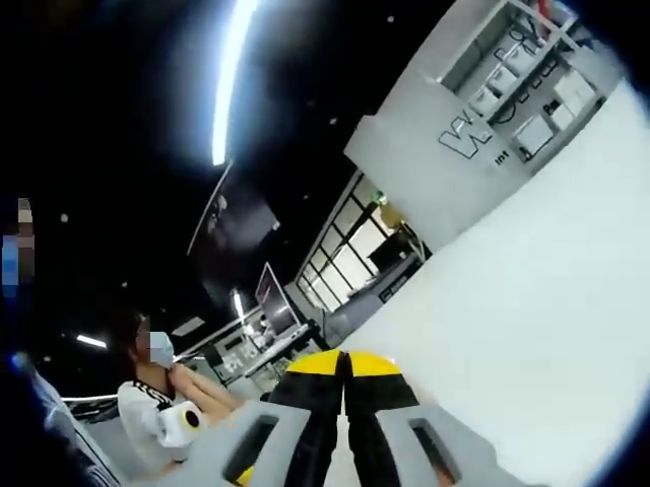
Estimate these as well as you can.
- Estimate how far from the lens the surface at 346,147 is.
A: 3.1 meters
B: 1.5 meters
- A
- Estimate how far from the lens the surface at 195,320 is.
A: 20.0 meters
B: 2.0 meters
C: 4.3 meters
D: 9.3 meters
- C
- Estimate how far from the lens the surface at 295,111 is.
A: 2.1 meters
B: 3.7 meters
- A
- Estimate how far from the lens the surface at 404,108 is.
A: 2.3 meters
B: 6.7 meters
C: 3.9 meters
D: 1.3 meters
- A
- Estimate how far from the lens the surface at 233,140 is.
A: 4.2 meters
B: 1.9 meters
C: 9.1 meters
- B
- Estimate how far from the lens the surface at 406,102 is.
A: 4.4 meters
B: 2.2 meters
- B
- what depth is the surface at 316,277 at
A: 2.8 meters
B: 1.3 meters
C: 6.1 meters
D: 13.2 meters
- C
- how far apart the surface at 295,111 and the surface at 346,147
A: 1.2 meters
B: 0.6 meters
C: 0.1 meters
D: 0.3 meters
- A
